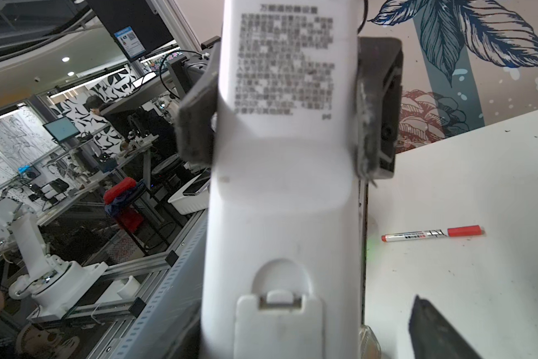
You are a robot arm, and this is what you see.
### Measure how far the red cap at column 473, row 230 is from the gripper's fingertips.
0.376 m.

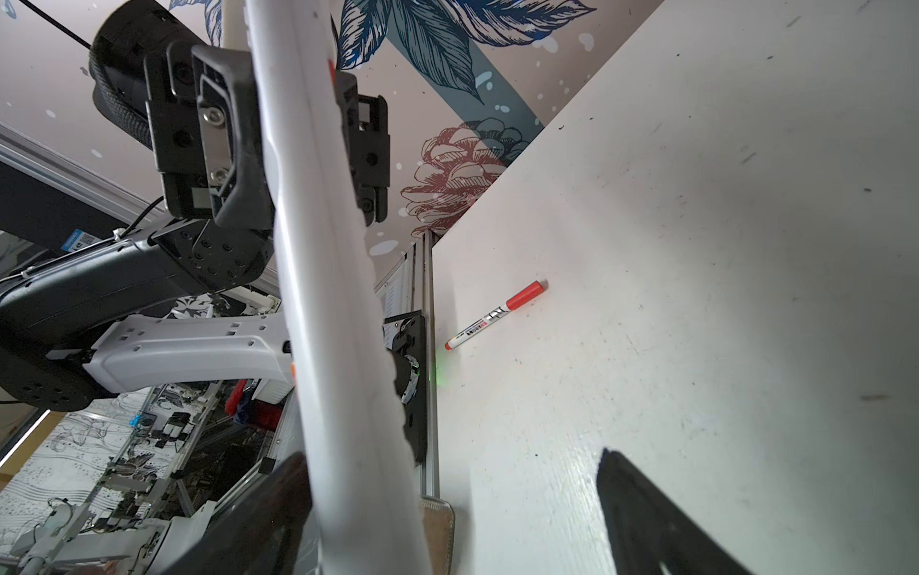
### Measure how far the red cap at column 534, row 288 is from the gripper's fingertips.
0.242 m.

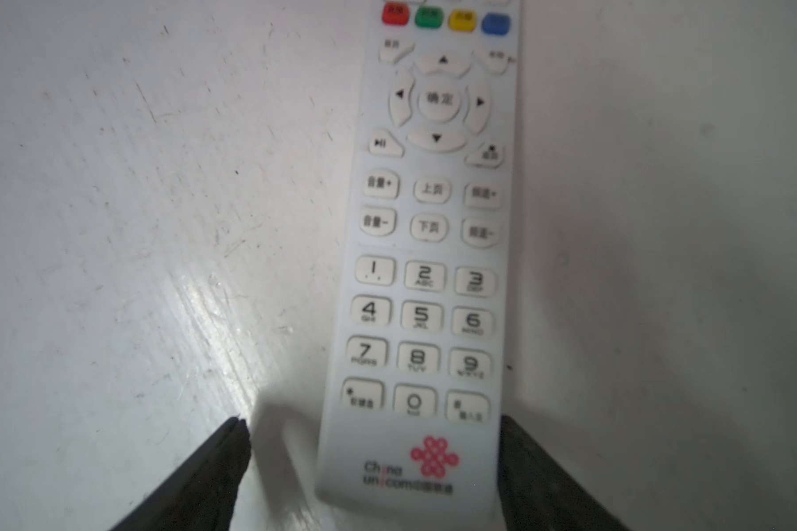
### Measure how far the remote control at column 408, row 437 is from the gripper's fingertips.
0.016 m.

